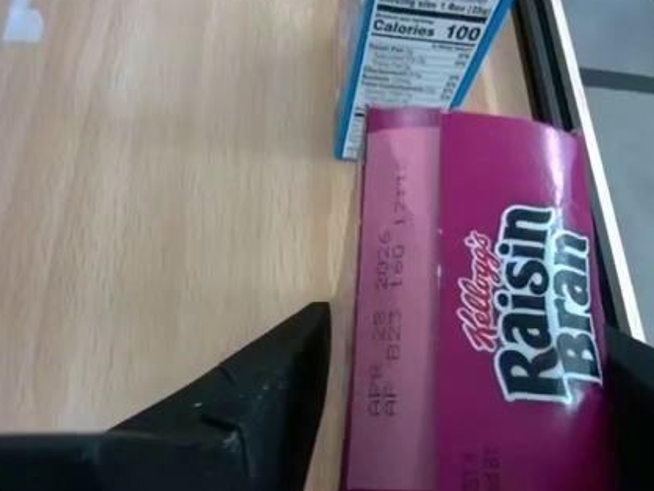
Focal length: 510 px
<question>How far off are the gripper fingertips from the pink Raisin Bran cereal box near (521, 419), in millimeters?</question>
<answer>39 mm</answer>
